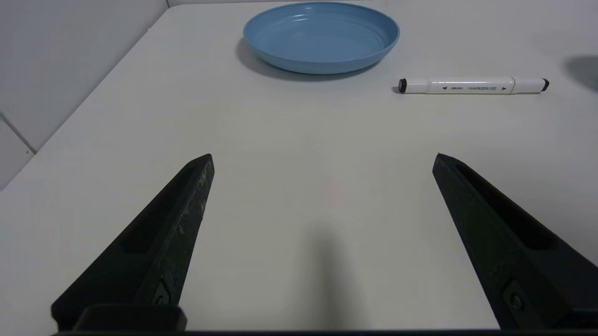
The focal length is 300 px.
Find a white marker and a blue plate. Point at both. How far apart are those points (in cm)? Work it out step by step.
White marker: pixel (488, 85), depth ≈ 30.9 cm
Blue plate: pixel (312, 38), depth ≈ 42.2 cm
Offset in the image plane ≈ 20.3 cm
Depth offset = 42.2 - 30.9 = 11.3 cm
Straight-line distance = √(offset in the image plane² + depth offset²) = √(20.3² + 11.3²) = 23.2 cm
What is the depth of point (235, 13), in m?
0.52
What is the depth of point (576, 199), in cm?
21.7
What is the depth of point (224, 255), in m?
0.20
